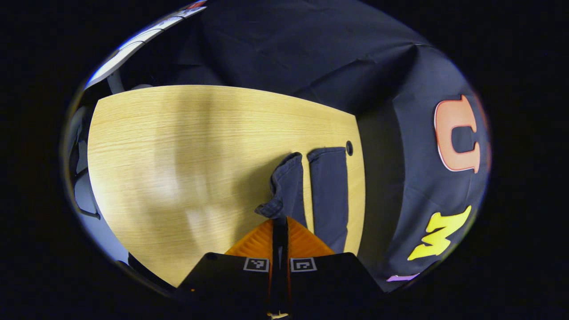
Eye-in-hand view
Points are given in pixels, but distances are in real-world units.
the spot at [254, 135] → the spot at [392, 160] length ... 53.0 centimetres
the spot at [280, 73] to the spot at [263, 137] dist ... 57.5 centimetres
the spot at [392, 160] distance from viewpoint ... 44.8 centimetres
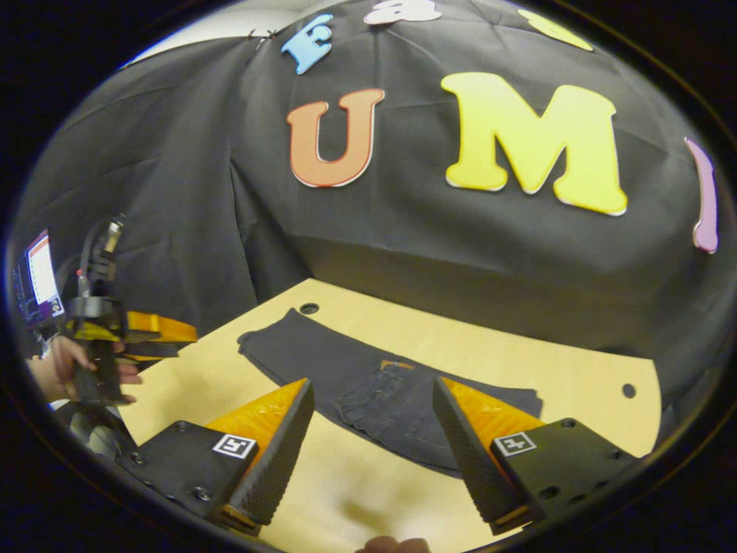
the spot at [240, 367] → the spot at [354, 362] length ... 26.3 centimetres
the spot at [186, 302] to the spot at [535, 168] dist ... 127.0 centimetres
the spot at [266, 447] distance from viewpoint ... 7.1 centimetres
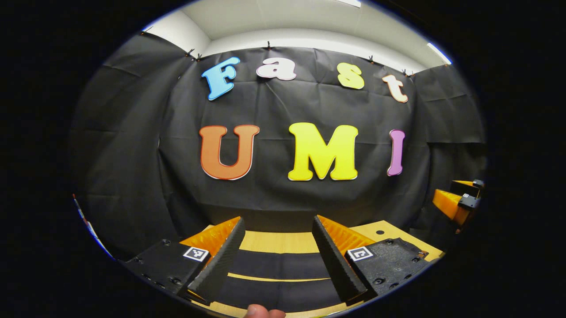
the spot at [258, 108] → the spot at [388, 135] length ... 76.5 centimetres
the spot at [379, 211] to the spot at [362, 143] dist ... 49.1 centimetres
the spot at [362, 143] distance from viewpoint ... 67.5 centimetres
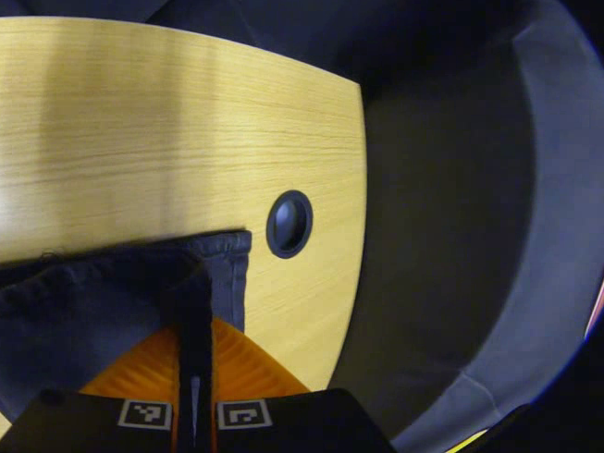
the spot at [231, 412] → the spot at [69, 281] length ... 9.9 centimetres
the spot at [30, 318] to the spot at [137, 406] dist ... 8.2 centimetres
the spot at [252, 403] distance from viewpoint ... 7.3 centimetres
